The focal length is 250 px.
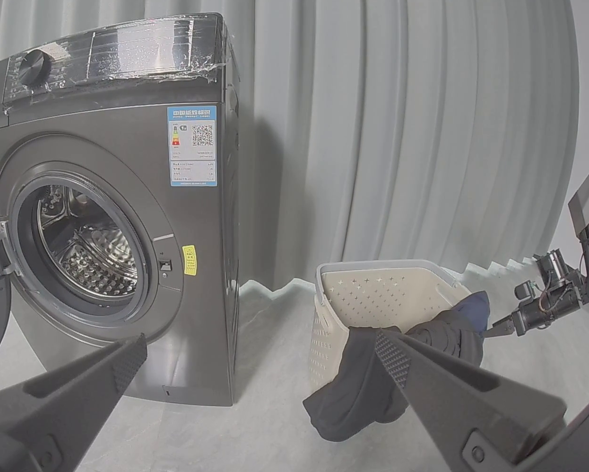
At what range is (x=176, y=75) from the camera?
0.245 metres

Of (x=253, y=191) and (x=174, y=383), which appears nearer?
(x=174, y=383)

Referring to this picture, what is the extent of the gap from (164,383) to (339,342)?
429mm

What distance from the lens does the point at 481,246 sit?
50.84 inches

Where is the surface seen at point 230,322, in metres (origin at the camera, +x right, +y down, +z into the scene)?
(-0.127, 0.180, 0.481)

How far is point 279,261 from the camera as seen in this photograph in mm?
1024

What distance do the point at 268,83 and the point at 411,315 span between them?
0.919 meters

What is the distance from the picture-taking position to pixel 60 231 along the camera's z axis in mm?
511

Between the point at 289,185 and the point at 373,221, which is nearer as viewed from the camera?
the point at 289,185

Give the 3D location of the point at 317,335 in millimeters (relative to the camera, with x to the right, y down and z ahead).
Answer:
(65, 263, 636)

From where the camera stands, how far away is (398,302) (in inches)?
30.28

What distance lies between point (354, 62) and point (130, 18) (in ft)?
2.675

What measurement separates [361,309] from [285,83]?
30.31 inches

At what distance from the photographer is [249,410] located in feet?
1.948

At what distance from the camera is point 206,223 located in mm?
348

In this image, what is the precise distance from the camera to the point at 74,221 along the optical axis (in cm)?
58.3

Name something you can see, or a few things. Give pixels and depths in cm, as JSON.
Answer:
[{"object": "metal drum", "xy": [86, 248], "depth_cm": 59.4}]

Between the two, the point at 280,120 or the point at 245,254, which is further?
the point at 245,254
